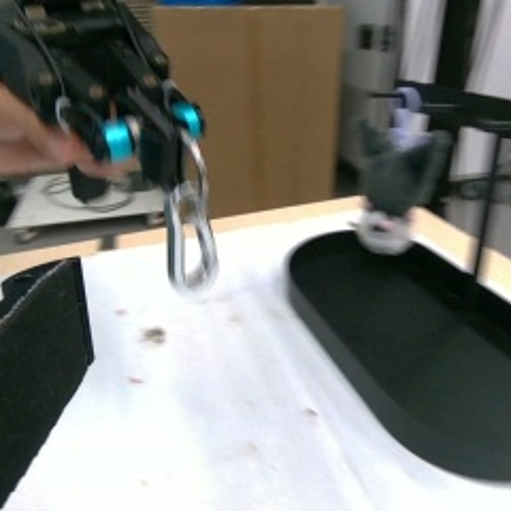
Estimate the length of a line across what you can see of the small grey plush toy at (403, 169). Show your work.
Actual size ~ 13.3 cm
Edge pixels: (403, 109), (405, 250)
Size in the image = sqrt((405 - 403)**2 + (250 - 109)**2) = 141 px
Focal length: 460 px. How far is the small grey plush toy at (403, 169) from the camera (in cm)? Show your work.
Depth = focal length * actual size / size in the image = 460 * 13.3 / 141 = 43.4 cm
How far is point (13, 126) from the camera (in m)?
0.246
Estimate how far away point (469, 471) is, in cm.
27.4
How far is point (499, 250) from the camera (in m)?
1.829
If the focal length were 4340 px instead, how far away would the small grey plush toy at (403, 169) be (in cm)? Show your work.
Depth = focal length * actual size / size in the image = 4340 * 13.3 / 141 = 409.4 cm
